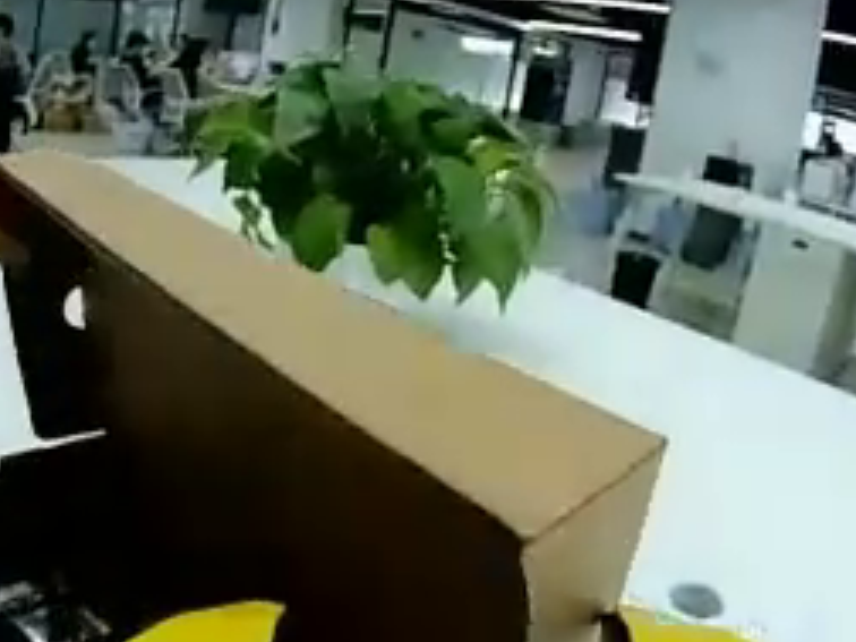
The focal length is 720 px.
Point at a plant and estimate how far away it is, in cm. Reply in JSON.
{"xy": [399, 168], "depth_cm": 65.4}
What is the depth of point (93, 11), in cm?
558.9
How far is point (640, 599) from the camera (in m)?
0.43
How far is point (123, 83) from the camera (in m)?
5.40
